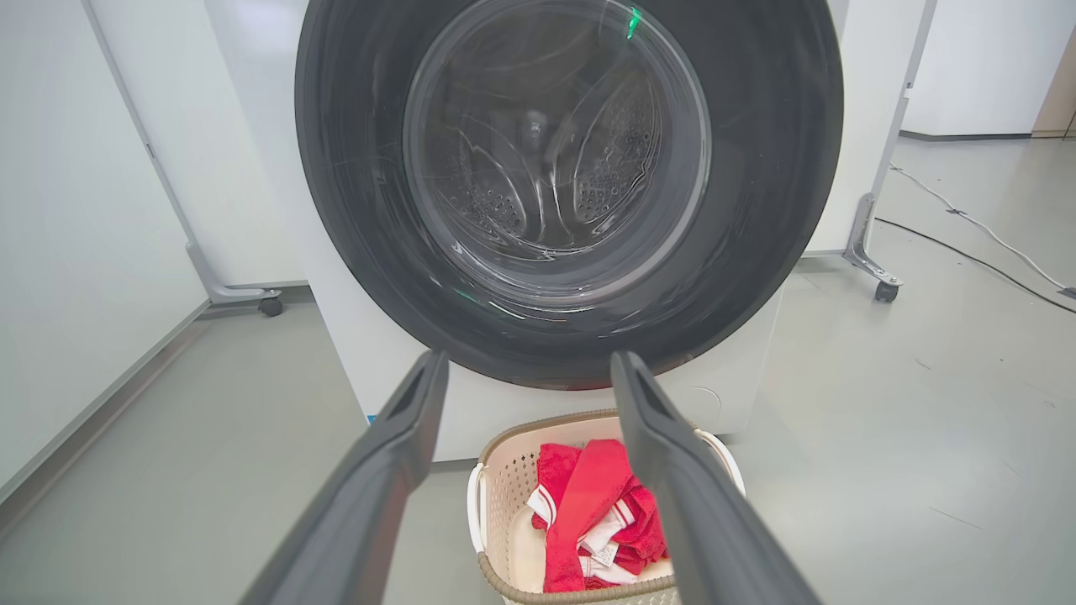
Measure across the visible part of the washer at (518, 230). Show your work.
True size: about 51.8 cm
Edge pixels: (292, 230), (813, 230)
Size in pixels = 813 - 292 = 521 px
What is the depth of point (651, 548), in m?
0.46
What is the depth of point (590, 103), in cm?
42.5
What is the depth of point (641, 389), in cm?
7.8
